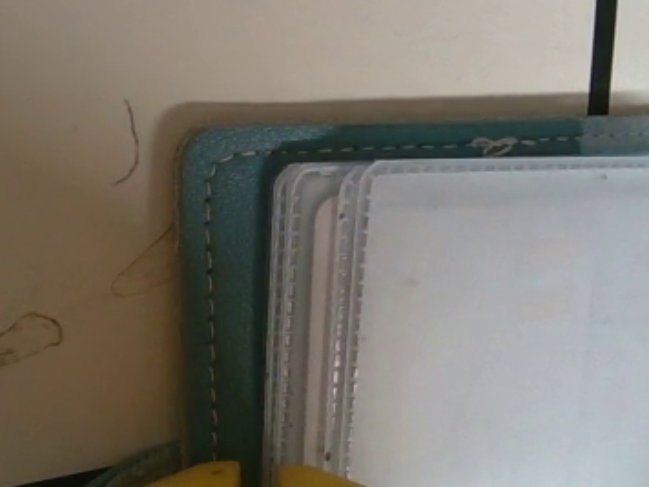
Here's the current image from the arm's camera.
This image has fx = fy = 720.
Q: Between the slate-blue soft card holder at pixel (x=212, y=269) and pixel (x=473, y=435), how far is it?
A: approximately 4.7 centimetres
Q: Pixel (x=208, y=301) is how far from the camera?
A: approximately 8.8 centimetres
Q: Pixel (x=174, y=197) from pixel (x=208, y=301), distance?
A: approximately 1.3 centimetres
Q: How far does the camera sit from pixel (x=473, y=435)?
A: approximately 10.7 centimetres
